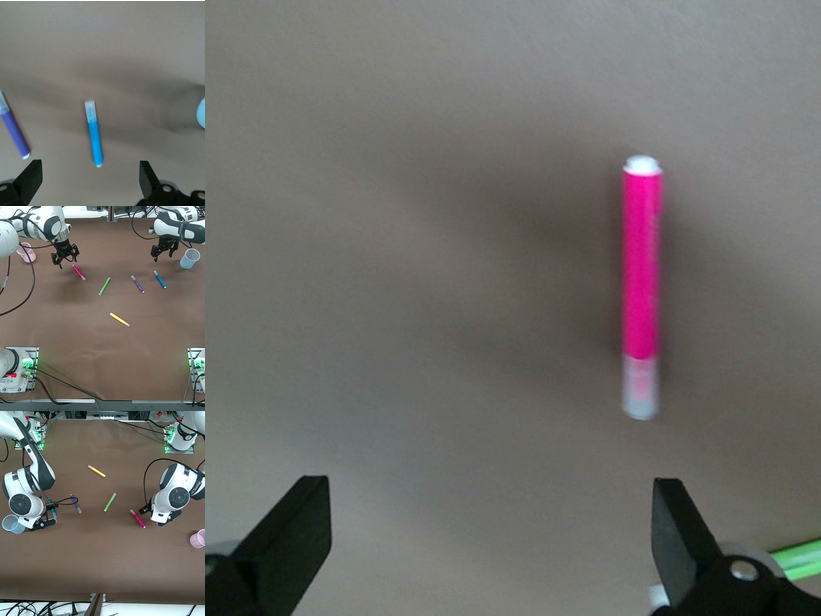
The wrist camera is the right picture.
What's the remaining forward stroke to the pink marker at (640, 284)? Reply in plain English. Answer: Along where the gripper points, the separation between its tips and the pink marker at (640, 284) is 9.7 centimeters.
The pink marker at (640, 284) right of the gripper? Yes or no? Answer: yes
